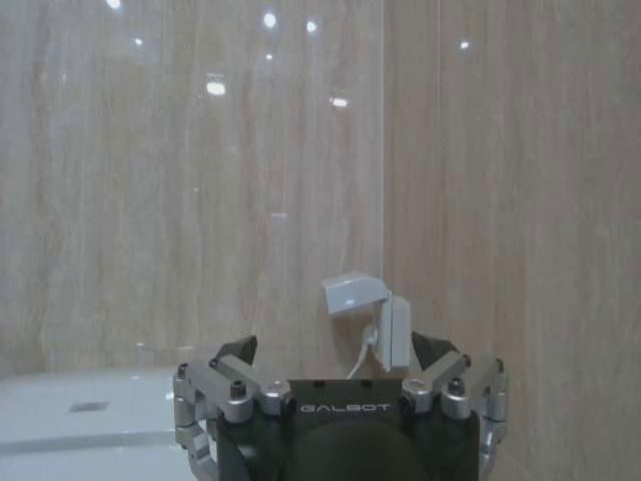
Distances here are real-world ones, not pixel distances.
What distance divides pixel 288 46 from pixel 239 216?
0.986 feet

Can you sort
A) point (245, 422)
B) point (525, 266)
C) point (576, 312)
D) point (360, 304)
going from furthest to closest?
point (360, 304) > point (525, 266) > point (576, 312) > point (245, 422)

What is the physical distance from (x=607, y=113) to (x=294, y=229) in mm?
509

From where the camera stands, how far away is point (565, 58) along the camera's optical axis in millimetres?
293

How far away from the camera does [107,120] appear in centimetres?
64.1

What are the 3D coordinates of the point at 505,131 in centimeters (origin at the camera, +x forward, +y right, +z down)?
(36.8, 20.4, -9.7)

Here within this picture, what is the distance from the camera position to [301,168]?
2.252ft

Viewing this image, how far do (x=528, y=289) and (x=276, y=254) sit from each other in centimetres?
45.5

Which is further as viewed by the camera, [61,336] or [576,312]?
[61,336]

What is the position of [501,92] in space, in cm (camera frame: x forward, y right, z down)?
(37.8, 20.5, -13.4)

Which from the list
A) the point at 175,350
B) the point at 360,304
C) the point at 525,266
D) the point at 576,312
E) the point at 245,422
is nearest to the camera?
the point at 245,422

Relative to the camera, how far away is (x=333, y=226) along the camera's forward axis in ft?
2.238

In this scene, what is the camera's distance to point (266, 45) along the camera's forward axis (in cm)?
70.0

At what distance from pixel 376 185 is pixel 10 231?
2.309 feet

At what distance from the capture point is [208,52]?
68.1 cm

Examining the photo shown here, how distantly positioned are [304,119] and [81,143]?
0.443 metres

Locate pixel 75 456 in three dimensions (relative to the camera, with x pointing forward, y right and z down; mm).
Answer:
(300, -234, 148)

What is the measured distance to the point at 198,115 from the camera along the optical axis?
669mm

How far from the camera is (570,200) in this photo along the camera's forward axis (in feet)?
0.926

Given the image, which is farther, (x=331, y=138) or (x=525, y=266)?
(x=331, y=138)

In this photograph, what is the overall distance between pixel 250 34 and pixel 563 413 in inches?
28.18

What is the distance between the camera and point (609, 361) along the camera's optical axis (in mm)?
245

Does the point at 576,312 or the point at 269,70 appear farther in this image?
the point at 269,70
